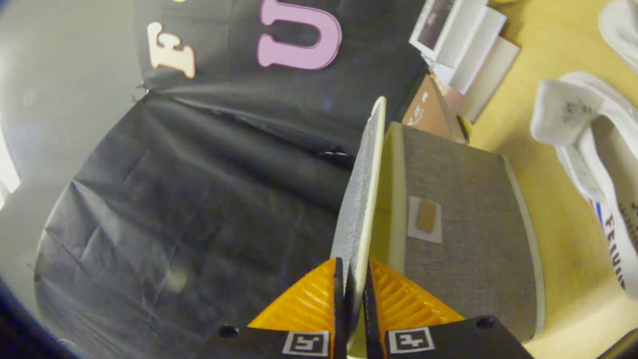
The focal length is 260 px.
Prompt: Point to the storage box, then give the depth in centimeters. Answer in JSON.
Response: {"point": [464, 220], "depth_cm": 19.4}

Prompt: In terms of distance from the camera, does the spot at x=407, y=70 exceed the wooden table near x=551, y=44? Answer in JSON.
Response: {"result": true}

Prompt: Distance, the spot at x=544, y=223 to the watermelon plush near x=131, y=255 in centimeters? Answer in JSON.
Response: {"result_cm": null}

